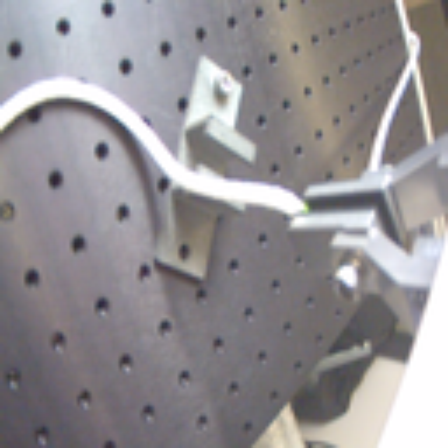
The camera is 16.8cm above the work surface.
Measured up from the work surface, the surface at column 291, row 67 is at 0.0cm.
